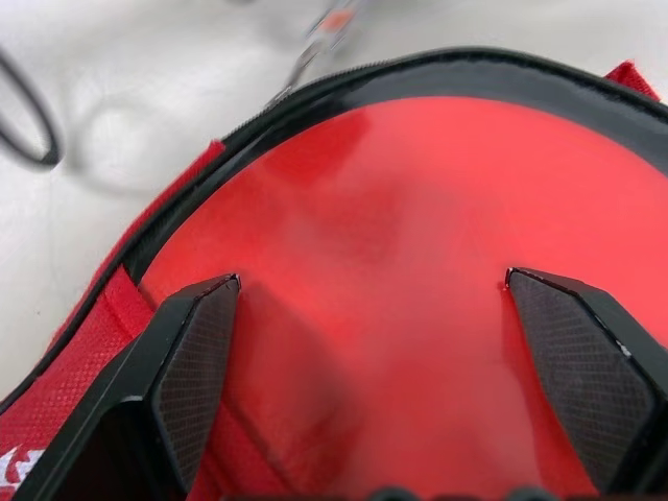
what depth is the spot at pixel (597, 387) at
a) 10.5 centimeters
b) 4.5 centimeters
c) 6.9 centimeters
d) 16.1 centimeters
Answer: c
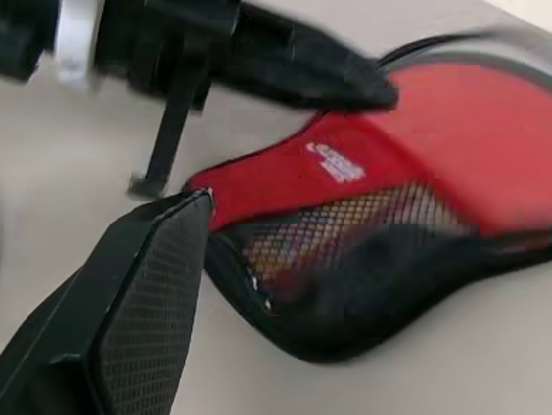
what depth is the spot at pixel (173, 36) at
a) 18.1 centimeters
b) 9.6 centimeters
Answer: a
